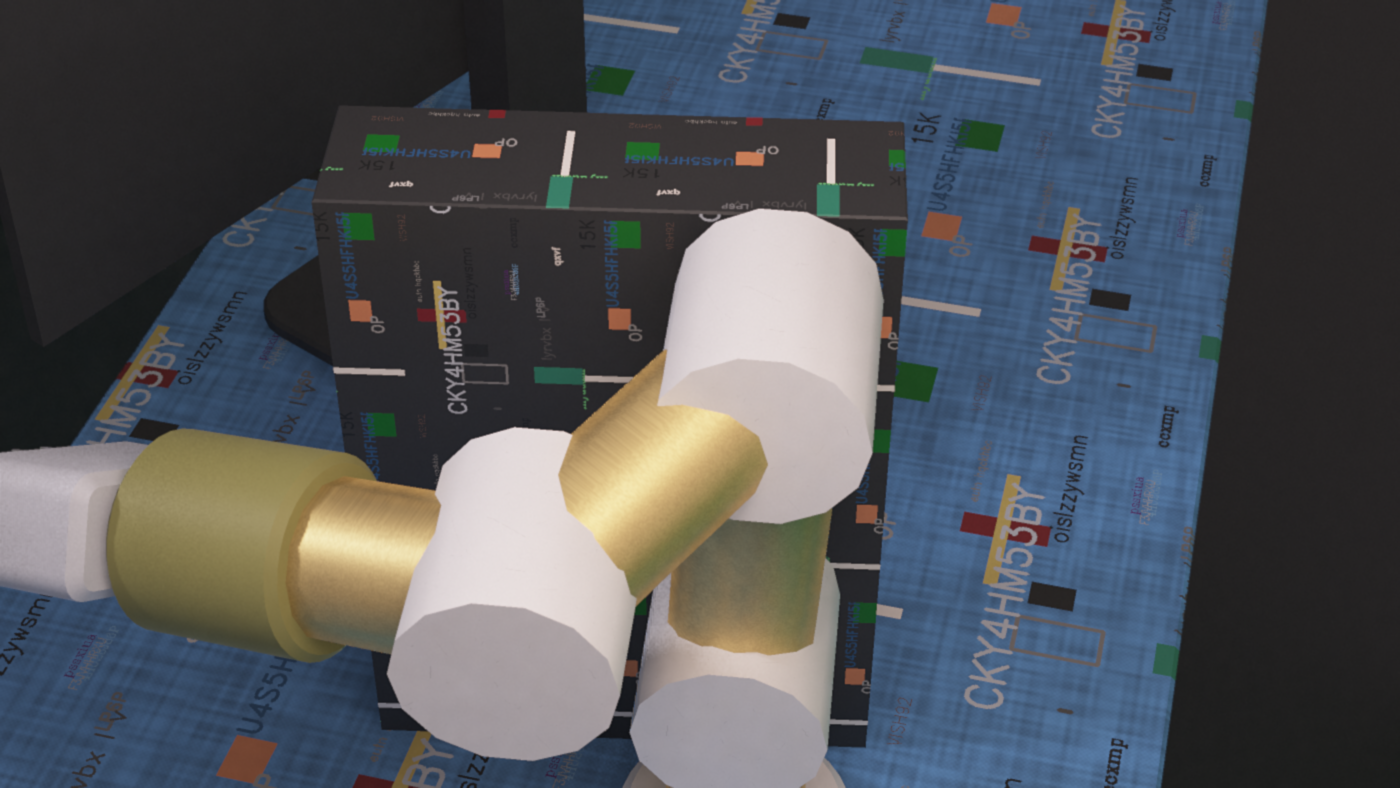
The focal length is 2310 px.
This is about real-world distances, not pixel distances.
From pixel [728, 107] to pixel [206, 479] it is 25.1 inches.
The z-distance from the camera to pixel [1044, 395] is 44.6 inches.
Straight-line distance, pixel [1044, 395] to pixel [629, 696]: 11.7 inches.
Pixel [629, 696] has a depth from the camera of 37.4 inches.
From the camera's viewpoint, the closer of pixel [624, 286] and pixel [452, 103] is pixel [624, 286].
Seen from the camera, pixel [206, 479] lies at a depth of 28.9 inches.
Seen from the camera, pixel [569, 429] lies at a depth of 33.5 inches.
